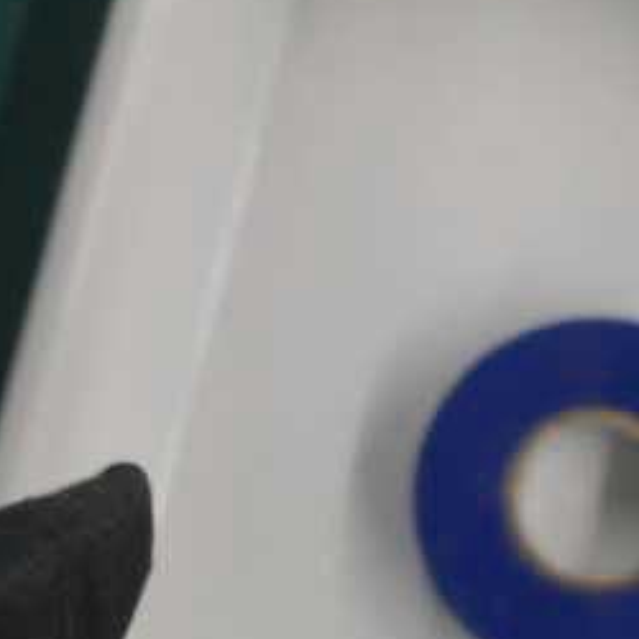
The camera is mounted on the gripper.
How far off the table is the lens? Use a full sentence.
The lens's height over the table is 0.367 m.
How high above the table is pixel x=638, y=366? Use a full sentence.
Pixel x=638, y=366 is 0.038 m above the table.
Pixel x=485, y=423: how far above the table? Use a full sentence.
Measured up from the table, pixel x=485, y=423 is at 0.035 m.
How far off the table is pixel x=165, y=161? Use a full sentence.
Relative to the table, the height of pixel x=165, y=161 is 0.030 m.
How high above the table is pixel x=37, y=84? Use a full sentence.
Pixel x=37, y=84 is 0.000 m above the table.
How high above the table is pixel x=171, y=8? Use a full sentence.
Pixel x=171, y=8 is 0.040 m above the table.
